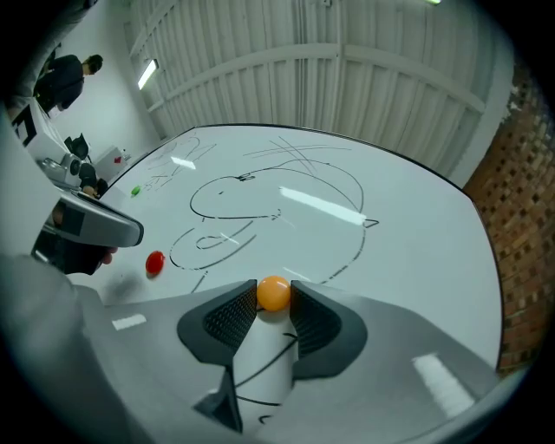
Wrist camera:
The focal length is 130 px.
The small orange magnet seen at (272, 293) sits 107 mm from the camera.
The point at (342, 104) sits 974 mm from the camera.
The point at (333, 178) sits 201 mm from the camera.
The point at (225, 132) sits 397 mm from the camera.
